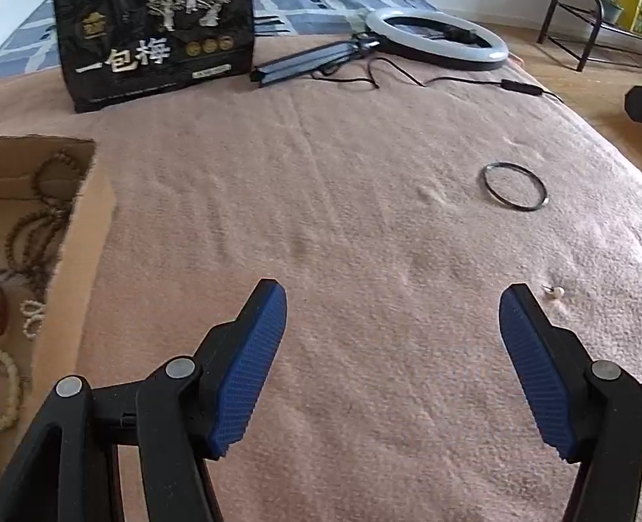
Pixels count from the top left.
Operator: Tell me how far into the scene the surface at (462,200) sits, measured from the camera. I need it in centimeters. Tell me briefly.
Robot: Close to 34.7 centimetres.
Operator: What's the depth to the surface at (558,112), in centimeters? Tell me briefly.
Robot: Close to 48.4 centimetres.
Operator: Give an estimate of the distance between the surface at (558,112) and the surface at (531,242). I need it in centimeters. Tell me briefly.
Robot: They're about 30.7 centimetres apart.
